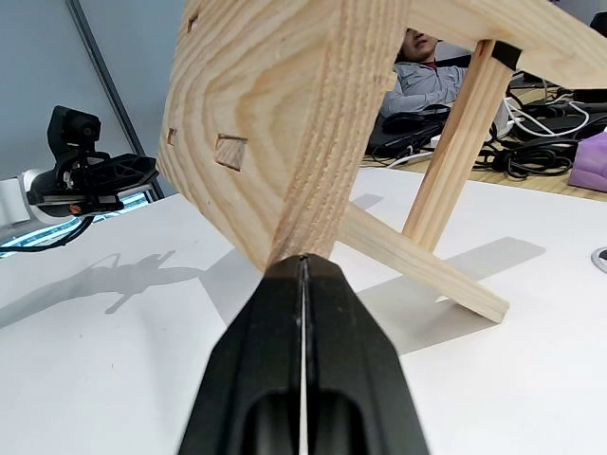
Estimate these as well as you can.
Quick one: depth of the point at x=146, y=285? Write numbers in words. thirty-eight centimetres
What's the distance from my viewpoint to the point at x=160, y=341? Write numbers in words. twenty-eight centimetres
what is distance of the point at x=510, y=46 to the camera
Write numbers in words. fifteen centimetres
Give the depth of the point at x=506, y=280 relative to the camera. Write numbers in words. twenty-seven centimetres
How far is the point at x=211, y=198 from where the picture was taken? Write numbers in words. sixteen centimetres
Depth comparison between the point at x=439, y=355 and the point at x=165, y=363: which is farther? the point at x=165, y=363
